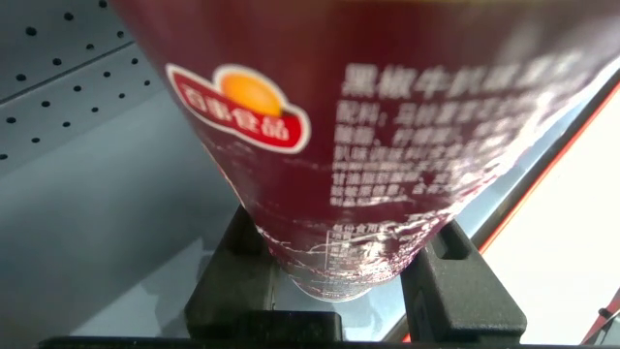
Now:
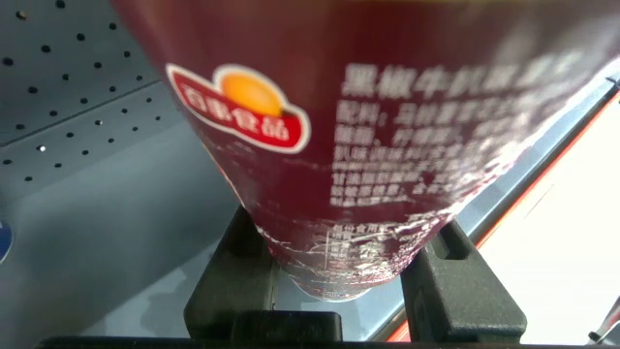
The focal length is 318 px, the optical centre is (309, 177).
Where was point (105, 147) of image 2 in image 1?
[88, 118]
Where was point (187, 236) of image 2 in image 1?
[183, 221]
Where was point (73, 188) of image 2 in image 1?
[53, 165]
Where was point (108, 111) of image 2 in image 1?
[88, 74]
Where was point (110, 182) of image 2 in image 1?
[96, 159]
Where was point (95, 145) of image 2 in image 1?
[77, 116]
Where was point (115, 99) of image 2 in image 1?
[95, 60]
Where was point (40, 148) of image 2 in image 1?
[12, 121]
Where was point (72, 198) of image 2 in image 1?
[52, 177]
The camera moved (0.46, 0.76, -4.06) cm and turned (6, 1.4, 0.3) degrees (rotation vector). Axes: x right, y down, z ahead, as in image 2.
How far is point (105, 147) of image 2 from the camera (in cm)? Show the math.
Same point in image 1: (88, 118)
Lens distortion: small
With the camera's turn undone = (88, 118) rotated by (-6, -1.4, -0.3) degrees = (79, 152)
Shift in x = 79 − 105 = -26 px
Pixels from centre = 79 − 309 = -230 px
Depth = (focal length × move right − pixels from centre × move ahead) / shift = (318 × 0.46 − (-230) × (-4.06)) / (-26) = (146.28 − 933.8) / (-26) = -787.52 / (-26) = 30.3 cm
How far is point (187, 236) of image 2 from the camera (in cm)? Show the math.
Same point in image 1: (183, 221)
Lens distortion: small
With the camera's turn undone = (183, 221) rotated by (-6, -1.4, -0.3) degrees = (172, 257)
Shift in y = 257 − 236 = 21 px
Pixels from centre = 257 − 177 = 80 px
Depth = (focal length × move down − pixels from centre × move ahead) / shift = (318 × 0.76 − 80 × (-4.06)) / 21 = (241.68 − (-324.8)) / 21 = 566.48 / 21 = 27.0 cm
